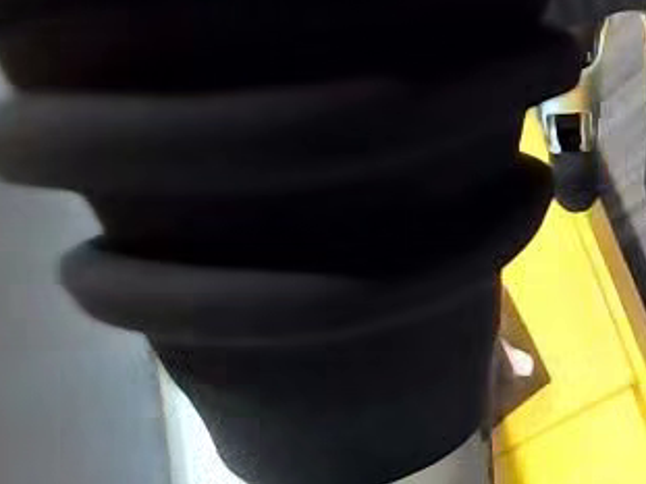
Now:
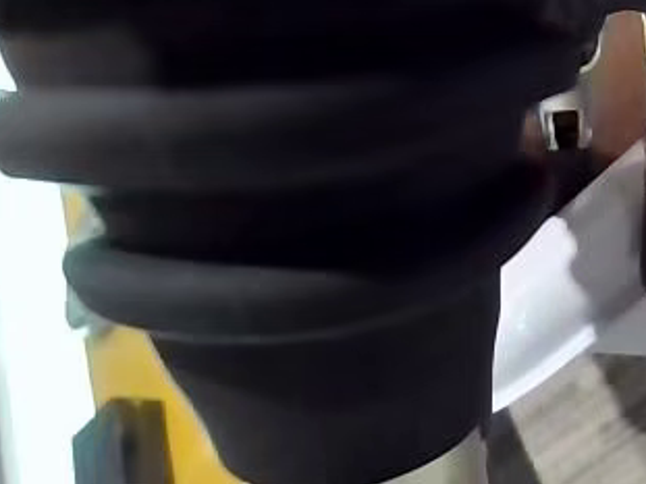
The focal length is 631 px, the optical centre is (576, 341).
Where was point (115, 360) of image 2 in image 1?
hidden
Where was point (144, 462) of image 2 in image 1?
hidden
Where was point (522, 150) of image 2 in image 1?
on the gripper
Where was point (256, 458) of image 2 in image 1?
on the gripper
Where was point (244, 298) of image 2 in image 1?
on the gripper
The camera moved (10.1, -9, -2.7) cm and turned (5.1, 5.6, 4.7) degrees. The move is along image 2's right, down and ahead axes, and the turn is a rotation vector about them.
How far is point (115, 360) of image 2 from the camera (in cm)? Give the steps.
Same point in image 1: hidden, so can't triangulate
Depth ≈ 75.5 cm
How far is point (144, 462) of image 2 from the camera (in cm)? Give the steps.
Same point in image 1: hidden, so can't triangulate
Depth ≈ 67.4 cm
